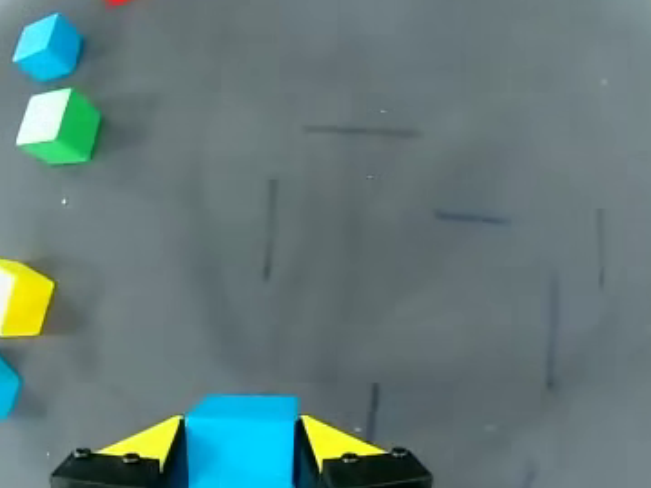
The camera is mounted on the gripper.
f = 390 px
From this vantage point, how far off is the blue cube at pixel (x=242, y=456)? Use a full sentence.
=> The blue cube at pixel (x=242, y=456) sits 86 mm from the camera.
Is the distance from the camera to the point at (x=204, y=447) smaller than the distance from the camera to the point at (x=367, y=256)?
=> Yes.
What's the camera depth reading for the point at (x=93, y=434)? Use a full sentence.
=> The distance between the lens and the point at (x=93, y=434) is 141 mm.
please estimate depth for the point at (x=71, y=280)
Use a full sentence.
=> The point at (x=71, y=280) sits 156 mm from the camera.
Estimate the camera's range to the point at (x=9, y=418). Use a full sentence.
=> The point at (x=9, y=418) sits 141 mm from the camera.
